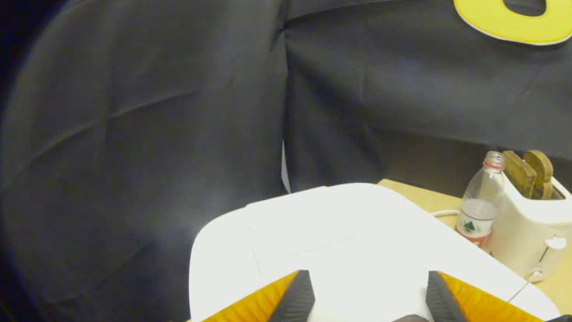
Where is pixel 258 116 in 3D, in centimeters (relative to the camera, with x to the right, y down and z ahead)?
(-9.1, -15.5, 76.3)

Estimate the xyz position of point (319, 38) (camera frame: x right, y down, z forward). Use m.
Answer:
(0.069, -0.399, 0.640)

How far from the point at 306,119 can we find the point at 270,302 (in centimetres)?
69.4

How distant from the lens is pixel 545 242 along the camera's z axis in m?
0.177

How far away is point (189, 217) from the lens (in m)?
0.678

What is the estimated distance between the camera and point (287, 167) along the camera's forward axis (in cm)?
91.7

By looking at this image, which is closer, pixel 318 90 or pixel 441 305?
pixel 441 305

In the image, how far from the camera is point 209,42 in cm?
60.3

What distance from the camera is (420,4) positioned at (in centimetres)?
40.6

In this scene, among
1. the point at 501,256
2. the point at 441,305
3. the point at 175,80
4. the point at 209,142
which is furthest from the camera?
the point at 209,142

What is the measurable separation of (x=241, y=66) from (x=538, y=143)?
2.577ft

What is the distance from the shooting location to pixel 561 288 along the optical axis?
176mm

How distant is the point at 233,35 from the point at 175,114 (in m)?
0.295

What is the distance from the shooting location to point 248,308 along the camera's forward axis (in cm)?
10.7

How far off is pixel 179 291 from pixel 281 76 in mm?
840

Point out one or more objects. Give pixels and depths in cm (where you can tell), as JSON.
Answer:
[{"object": "closed white rice cooker", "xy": [337, 241]}, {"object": "toaster", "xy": [532, 226], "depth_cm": 19.8}]

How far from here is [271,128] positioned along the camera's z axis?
806 millimetres

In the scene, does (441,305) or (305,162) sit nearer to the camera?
(441,305)
